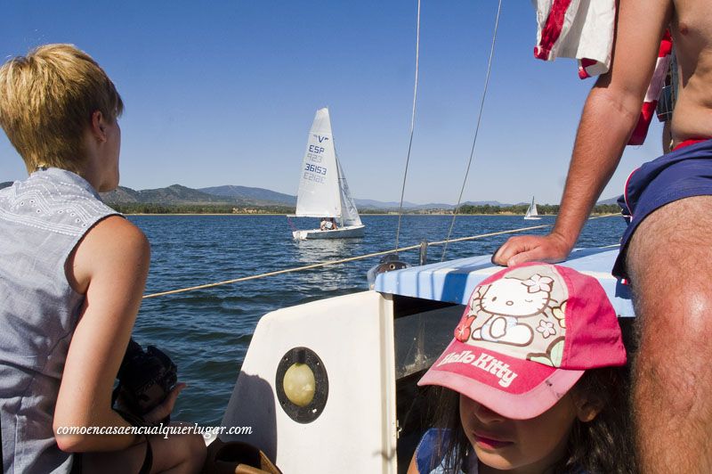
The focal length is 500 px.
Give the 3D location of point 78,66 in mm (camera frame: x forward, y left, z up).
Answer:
(1245, 685, 421)

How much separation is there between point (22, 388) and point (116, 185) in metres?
0.62

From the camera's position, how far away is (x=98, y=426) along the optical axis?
1.13 meters

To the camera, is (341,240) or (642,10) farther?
(341,240)

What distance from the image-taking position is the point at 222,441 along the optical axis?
1.78 meters

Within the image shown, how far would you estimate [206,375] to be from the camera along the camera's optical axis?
223 inches

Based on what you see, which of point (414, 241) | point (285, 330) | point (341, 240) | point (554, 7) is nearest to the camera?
point (554, 7)

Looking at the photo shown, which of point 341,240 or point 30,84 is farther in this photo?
point 341,240

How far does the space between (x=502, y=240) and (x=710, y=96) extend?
20017mm

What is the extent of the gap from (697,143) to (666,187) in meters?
0.18

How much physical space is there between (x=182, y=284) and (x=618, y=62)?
1327cm

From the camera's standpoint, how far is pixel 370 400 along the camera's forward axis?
4.91 feet

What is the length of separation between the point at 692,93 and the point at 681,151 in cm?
31

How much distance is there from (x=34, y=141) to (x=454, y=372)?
1121 mm

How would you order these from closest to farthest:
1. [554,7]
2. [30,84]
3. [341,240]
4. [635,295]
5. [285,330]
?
[635,295] < [30,84] < [554,7] < [285,330] < [341,240]

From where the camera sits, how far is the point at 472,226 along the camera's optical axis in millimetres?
41781

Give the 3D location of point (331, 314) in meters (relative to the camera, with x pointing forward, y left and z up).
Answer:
(1.61, 0.08, -0.25)

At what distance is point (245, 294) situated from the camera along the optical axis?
11320 millimetres

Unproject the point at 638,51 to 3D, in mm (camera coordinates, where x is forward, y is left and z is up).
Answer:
(1329, -745, 489)

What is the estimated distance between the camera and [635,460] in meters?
0.85

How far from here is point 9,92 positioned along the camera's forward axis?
121 cm

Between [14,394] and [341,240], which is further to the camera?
[341,240]

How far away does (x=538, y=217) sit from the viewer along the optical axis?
60719mm
